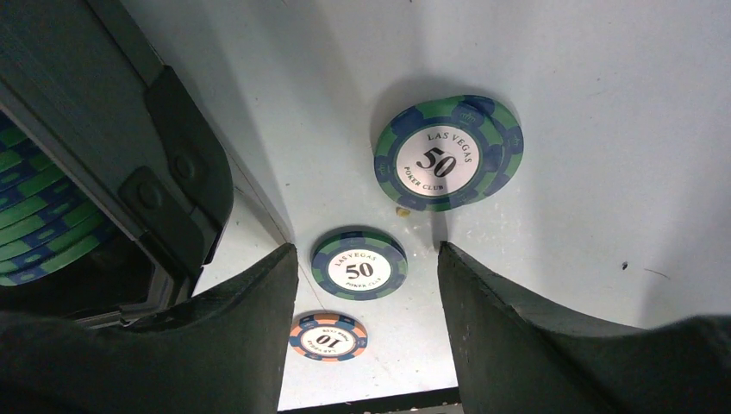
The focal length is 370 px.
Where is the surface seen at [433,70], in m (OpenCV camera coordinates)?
(0.018, -0.039, 0.105)

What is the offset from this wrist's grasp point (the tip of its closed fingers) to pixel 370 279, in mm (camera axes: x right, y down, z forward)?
(1, 13, 10)

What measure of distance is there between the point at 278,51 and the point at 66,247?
0.235 ft

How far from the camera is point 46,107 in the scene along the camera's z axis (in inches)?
2.42

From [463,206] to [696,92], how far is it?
7.6 cm

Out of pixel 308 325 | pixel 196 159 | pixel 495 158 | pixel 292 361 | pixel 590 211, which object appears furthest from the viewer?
pixel 292 361

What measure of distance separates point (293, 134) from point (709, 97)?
0.412ft

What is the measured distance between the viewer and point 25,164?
7.8 cm

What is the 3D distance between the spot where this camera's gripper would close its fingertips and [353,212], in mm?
20

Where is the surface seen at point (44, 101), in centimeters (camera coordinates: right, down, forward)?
(-5.4, -1.8, 6.1)

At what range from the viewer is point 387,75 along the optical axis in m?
0.106

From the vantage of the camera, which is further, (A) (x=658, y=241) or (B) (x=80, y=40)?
(A) (x=658, y=241)

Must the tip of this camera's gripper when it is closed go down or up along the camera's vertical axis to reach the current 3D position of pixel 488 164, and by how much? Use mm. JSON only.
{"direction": "up", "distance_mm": 31}

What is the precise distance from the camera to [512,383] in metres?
0.072

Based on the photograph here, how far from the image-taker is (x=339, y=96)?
0.110m

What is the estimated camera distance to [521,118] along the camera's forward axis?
114 mm

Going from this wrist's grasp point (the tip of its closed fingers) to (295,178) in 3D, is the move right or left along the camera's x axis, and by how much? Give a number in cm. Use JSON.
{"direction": "left", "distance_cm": 2.5}

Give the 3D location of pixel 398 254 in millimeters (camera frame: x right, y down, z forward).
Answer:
(12, 18, 149)

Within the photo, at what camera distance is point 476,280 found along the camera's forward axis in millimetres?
101

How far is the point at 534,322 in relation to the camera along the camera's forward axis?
2.81 inches

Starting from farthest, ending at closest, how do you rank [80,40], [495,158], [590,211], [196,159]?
1. [590,211]
2. [495,158]
3. [196,159]
4. [80,40]

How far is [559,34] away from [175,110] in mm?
102

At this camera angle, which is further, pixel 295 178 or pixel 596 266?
pixel 596 266

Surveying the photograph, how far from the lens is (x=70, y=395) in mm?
40

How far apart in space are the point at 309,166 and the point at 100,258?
2.52 inches

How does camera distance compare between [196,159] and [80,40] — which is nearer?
[80,40]

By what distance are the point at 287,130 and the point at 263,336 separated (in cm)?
6.2
